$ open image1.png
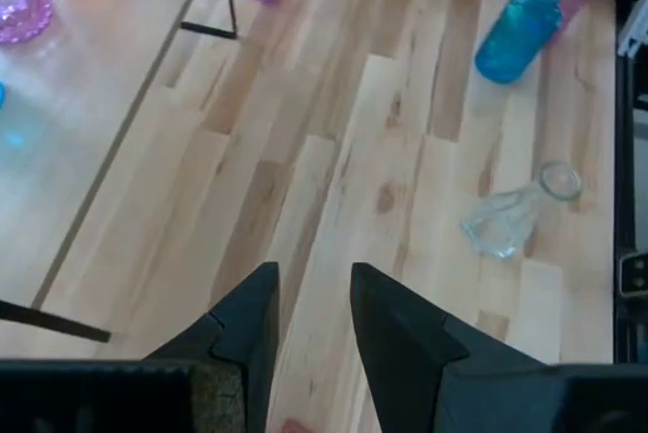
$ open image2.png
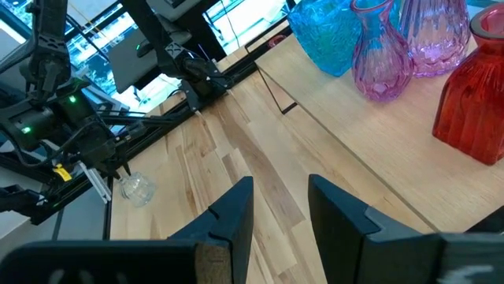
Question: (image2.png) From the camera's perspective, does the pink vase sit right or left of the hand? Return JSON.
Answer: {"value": "right"}

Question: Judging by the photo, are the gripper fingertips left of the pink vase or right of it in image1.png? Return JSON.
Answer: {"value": "right"}

